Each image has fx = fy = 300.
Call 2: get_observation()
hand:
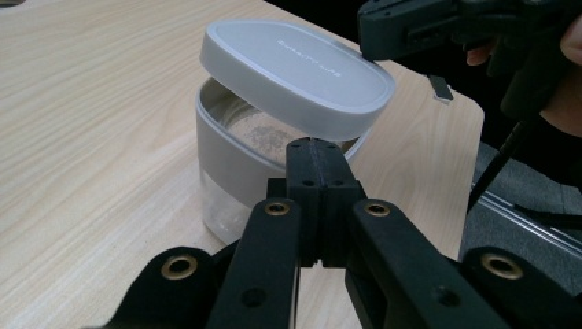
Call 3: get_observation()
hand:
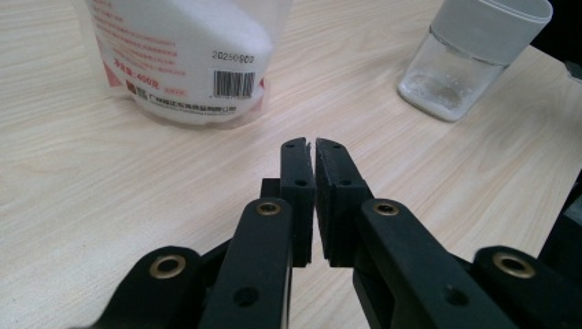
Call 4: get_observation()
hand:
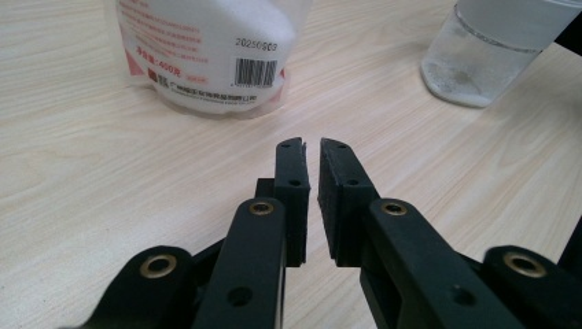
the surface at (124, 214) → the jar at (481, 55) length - 29.0 cm
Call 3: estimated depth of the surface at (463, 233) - 21.2 cm
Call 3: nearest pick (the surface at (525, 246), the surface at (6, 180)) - the surface at (6, 180)
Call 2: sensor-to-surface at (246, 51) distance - 10.3 cm
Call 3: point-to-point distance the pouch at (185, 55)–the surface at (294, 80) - 13.1 cm
